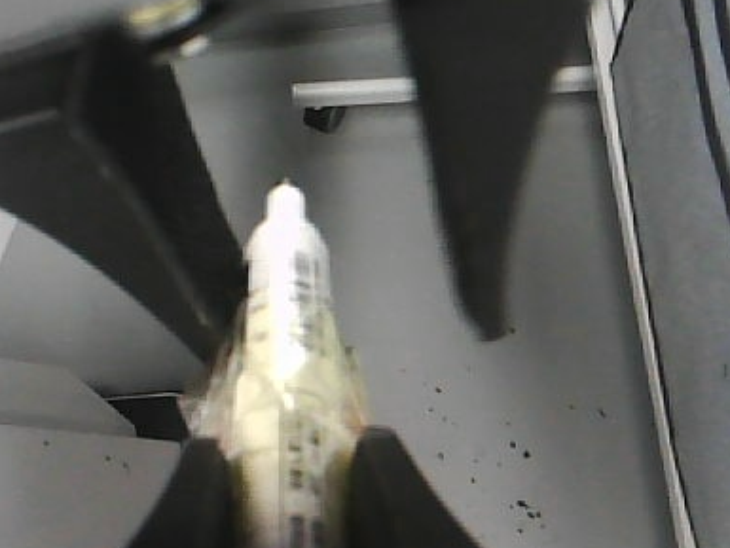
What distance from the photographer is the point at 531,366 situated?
1100 millimetres

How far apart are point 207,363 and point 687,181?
1.617ft

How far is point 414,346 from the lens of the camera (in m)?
1.114

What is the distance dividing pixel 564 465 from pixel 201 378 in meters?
0.971

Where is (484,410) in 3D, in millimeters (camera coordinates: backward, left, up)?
(-1083, -136, -156)

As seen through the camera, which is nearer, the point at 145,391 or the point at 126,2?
the point at 126,2

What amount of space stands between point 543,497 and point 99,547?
525 millimetres

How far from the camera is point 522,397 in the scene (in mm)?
1088

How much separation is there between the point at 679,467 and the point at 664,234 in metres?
0.152

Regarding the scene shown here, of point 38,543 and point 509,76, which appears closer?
point 509,76

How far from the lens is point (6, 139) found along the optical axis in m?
0.102

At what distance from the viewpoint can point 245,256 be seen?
15.9 centimetres

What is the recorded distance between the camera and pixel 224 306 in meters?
0.140

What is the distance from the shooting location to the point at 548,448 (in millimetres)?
1068

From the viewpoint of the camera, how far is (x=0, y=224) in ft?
1.477

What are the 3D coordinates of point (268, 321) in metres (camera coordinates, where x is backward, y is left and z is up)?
(-0.134, 0.014, -0.007)

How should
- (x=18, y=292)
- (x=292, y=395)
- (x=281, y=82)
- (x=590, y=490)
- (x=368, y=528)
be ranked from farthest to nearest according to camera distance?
(x=281, y=82) → (x=18, y=292) → (x=590, y=490) → (x=292, y=395) → (x=368, y=528)

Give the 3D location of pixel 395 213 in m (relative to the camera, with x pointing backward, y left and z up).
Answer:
(-1.176, -0.038, 0.077)

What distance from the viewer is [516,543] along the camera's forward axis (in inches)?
40.72

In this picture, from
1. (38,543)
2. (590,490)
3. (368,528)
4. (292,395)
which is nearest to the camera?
(368,528)

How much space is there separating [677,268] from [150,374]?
691mm

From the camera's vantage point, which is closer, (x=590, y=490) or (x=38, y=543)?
(x=38, y=543)
